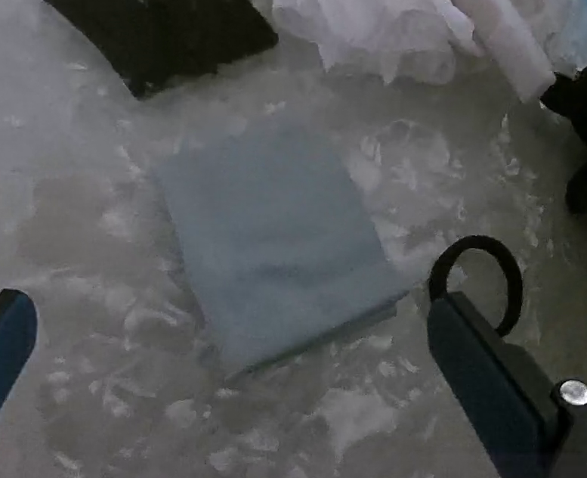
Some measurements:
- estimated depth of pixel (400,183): 19.5 cm
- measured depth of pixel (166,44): 17.7 cm
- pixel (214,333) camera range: 16.0 cm
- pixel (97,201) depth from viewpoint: 16.1 cm
